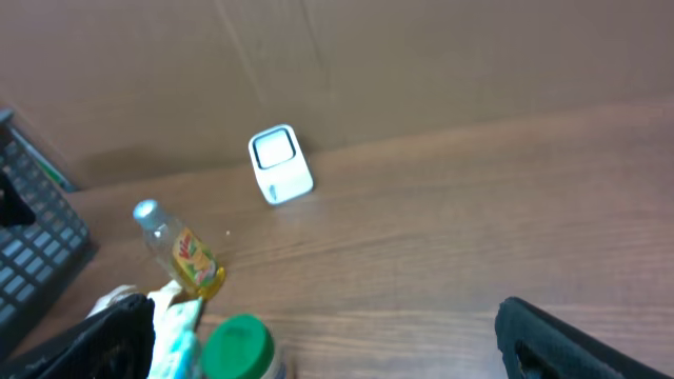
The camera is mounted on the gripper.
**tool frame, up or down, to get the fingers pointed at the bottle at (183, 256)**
down

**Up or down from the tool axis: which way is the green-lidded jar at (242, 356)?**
down

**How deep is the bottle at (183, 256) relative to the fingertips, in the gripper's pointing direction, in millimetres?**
294

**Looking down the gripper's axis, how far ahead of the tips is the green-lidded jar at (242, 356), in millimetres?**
149

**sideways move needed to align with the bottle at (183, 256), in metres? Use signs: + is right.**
-0.198

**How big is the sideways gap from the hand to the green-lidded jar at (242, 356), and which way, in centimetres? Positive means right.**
-8.5

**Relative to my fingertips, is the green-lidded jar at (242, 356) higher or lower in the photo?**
lower

